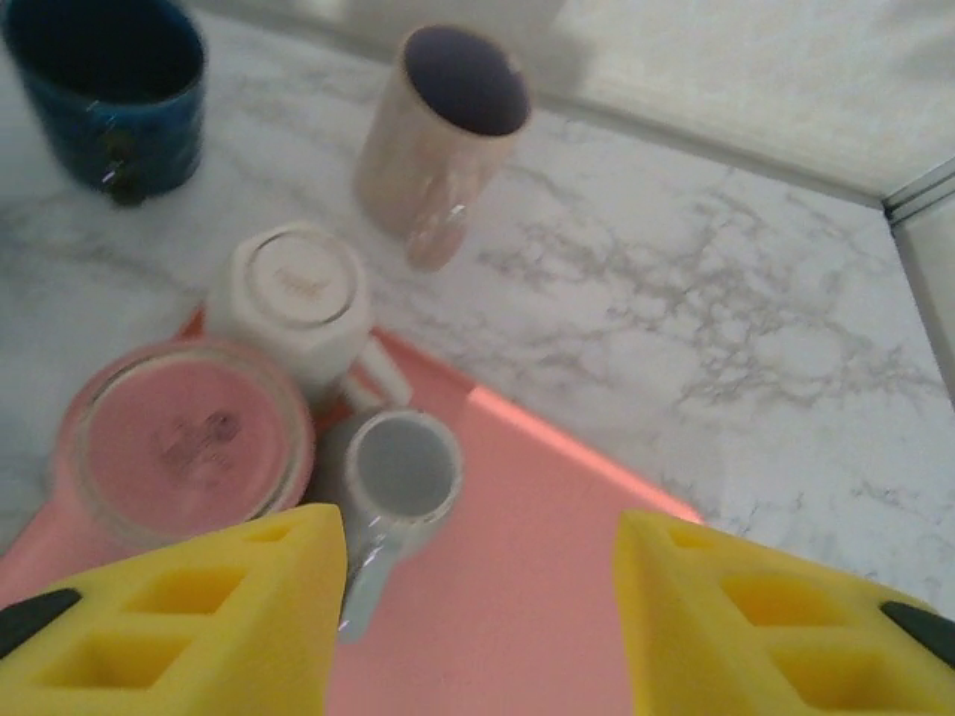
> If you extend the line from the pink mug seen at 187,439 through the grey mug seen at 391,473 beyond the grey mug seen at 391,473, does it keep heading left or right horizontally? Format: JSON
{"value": "right"}
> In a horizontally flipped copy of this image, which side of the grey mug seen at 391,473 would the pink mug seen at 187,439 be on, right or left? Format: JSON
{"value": "right"}
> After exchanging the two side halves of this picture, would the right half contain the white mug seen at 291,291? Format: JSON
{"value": "yes"}
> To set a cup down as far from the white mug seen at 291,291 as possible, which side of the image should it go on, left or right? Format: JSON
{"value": "right"}
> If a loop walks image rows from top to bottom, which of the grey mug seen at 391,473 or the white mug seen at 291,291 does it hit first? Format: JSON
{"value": "the white mug"}
